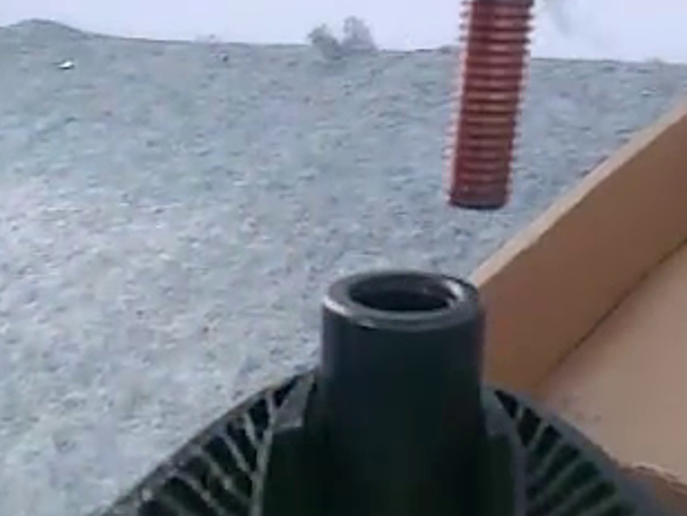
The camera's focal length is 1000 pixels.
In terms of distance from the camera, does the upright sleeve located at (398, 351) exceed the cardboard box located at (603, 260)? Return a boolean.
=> false
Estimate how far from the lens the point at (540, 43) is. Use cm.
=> about 46 centimeters
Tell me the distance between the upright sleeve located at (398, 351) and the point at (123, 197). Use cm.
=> about 33 centimeters
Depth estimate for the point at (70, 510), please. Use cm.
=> about 27 centimeters
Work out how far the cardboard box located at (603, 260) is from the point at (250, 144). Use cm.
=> about 21 centimeters
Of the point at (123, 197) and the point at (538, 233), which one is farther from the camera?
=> the point at (123, 197)
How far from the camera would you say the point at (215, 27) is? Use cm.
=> about 58 centimeters
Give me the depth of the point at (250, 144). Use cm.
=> about 45 centimeters
